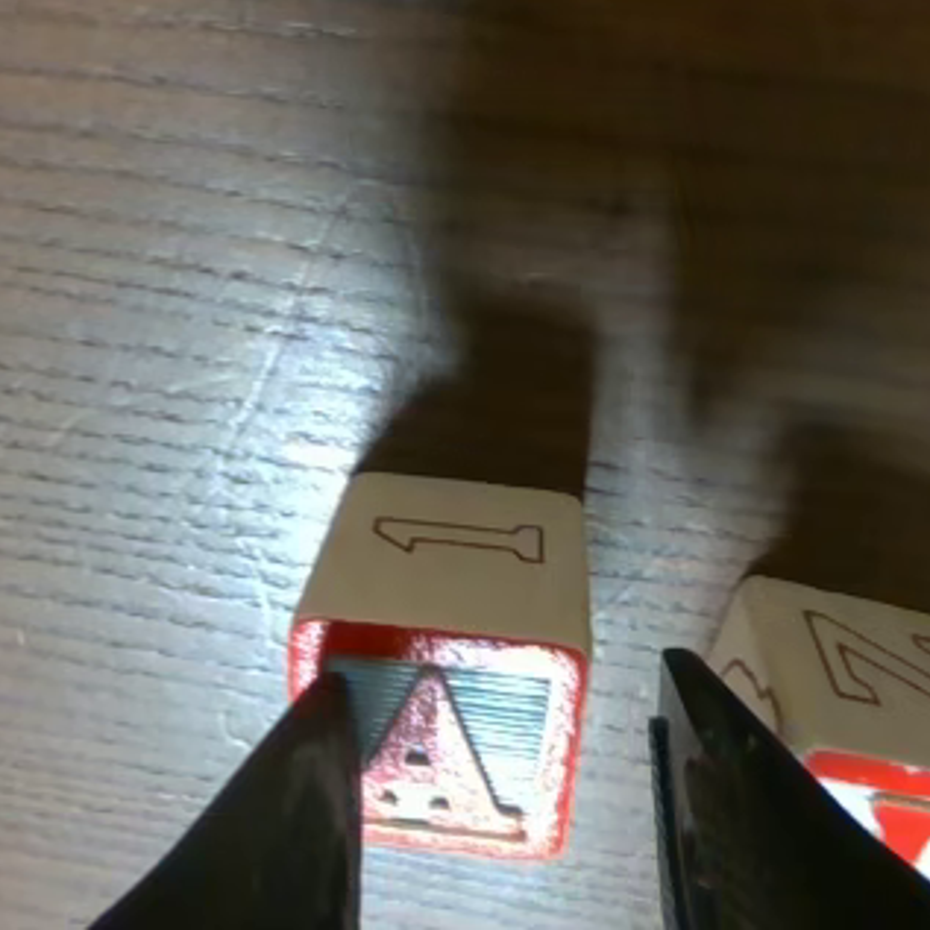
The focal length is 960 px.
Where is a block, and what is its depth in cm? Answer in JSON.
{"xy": [444, 608], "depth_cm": 9.4}
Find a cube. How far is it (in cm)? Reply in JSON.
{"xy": [849, 667], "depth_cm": 10.6}
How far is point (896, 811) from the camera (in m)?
0.096
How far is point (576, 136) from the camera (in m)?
0.101
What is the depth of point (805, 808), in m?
0.065
